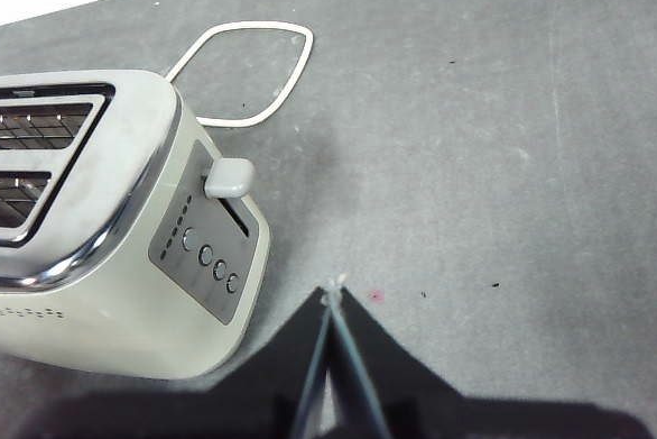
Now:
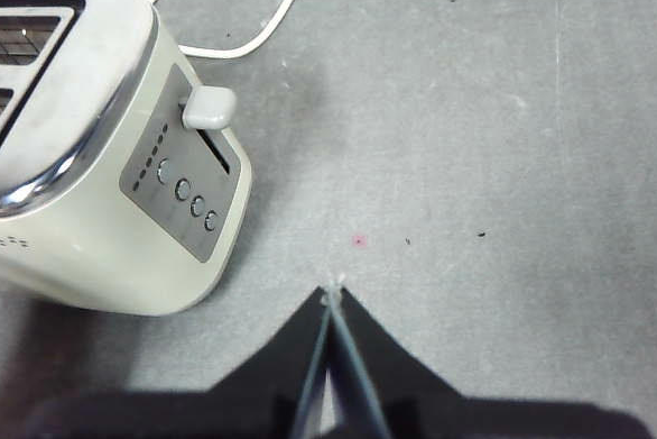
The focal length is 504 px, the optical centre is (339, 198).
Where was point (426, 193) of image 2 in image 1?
[438, 246]
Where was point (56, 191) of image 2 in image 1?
[91, 264]
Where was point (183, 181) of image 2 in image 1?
[206, 247]
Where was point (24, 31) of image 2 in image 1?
[58, 117]
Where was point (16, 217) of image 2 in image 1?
[53, 290]
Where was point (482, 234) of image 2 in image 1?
[496, 284]
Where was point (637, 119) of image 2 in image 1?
[638, 165]
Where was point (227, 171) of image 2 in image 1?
[246, 234]
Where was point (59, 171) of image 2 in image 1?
[94, 246]
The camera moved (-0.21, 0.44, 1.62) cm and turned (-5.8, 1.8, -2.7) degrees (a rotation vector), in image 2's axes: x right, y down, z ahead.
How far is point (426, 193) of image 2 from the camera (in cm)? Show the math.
Match in image 1: (438, 246)
Lens distortion: small
Corrected for the turn = (438, 246) rotated by (5.8, -1.8, 2.7) degrees = (420, 199)
Parallax in x = 420 − 426 = -6 px, too small to triangulate
Estimated depth ≈ 38.8 cm
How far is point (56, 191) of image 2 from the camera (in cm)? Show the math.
Match in image 1: (91, 264)
Lens distortion: small
Corrected for the turn = (91, 264) rotated by (5.8, -1.8, 2.7) degrees = (71, 201)
Parallax in x = 71 − 56 = 15 px
Pixels from centre = 71 − 339 = -268 px
Depth = (focal length × move right − pixels from centre × move ahead) ÷ parallax = (504 × (-0.21) − (-268) × 1.62) ÷ 15 = (-105.84 − (-434.16)) ÷ 15 = 328.32 ÷ 15 = 21.9 cm
